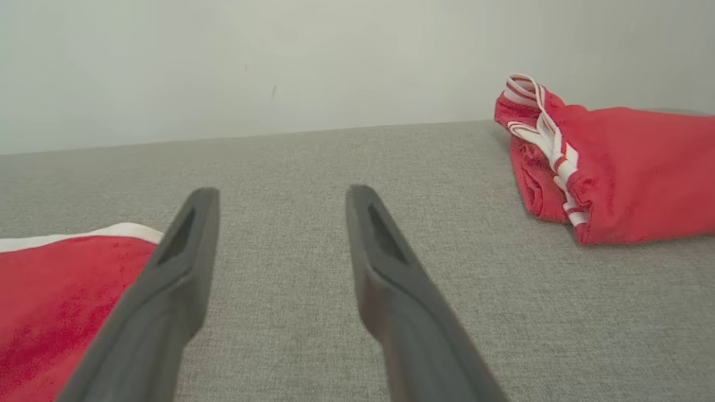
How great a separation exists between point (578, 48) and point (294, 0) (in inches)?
14.15

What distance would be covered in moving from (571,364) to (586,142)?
0.177 m

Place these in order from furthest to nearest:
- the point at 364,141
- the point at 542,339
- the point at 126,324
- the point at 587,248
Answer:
the point at 364,141, the point at 587,248, the point at 542,339, the point at 126,324

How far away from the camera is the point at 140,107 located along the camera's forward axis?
0.628 m

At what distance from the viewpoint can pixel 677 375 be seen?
0.713 ft

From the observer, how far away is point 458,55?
0.609 meters

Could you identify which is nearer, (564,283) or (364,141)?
(564,283)

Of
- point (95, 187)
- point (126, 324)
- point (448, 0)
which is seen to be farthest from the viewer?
point (448, 0)

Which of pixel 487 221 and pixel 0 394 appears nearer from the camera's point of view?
pixel 0 394

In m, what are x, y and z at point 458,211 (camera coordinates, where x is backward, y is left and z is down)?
(-0.322, -0.066, 0.007)

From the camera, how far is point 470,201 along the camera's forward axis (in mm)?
332

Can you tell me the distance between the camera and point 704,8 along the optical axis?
586 mm

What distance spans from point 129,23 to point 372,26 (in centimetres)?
32.0

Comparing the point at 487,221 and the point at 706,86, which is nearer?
the point at 487,221

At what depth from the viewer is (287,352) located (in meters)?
0.225

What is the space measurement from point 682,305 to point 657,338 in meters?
0.029

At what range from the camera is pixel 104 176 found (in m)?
0.377

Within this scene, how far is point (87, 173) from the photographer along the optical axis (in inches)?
14.99

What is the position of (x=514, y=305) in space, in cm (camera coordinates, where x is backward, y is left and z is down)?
(-25.0, -7.9, 5.4)

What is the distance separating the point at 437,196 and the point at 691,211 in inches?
5.68

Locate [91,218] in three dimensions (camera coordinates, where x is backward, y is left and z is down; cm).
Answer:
(-31.2, 19.1, 1.3)

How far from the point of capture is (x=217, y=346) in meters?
0.228

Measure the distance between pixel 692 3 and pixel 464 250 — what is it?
0.519 meters
